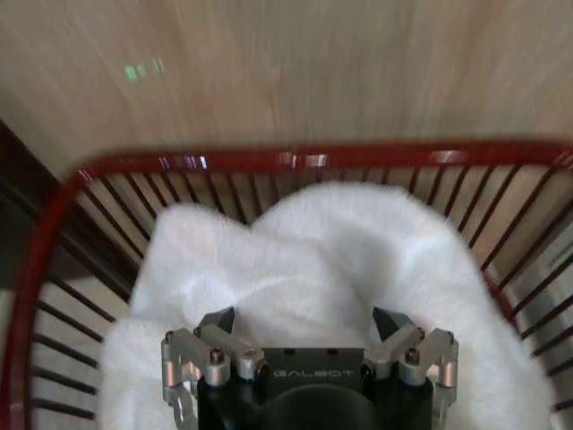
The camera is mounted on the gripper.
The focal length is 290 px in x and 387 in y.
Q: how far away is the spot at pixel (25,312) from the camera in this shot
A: 19.1cm
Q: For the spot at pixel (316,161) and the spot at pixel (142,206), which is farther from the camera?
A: The spot at pixel (142,206)
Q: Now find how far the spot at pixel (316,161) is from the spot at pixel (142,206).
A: 15.7cm
